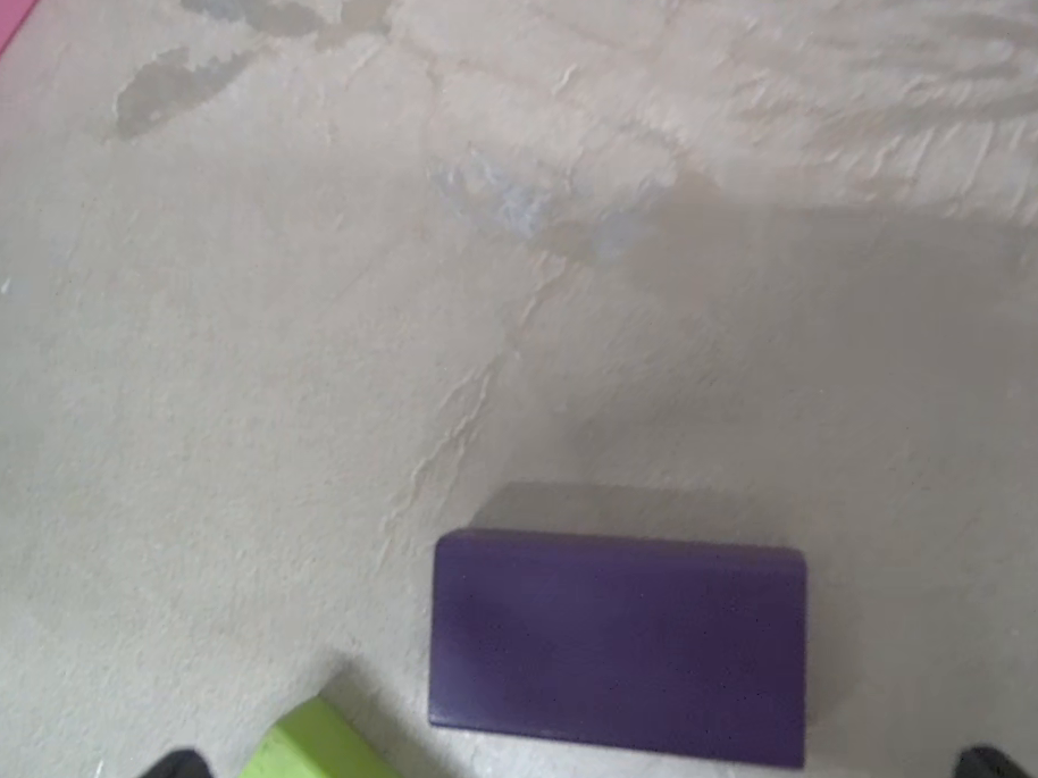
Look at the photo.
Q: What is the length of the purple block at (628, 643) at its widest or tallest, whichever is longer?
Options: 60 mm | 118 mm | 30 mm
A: 60 mm
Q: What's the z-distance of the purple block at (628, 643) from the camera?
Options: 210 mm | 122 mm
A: 122 mm
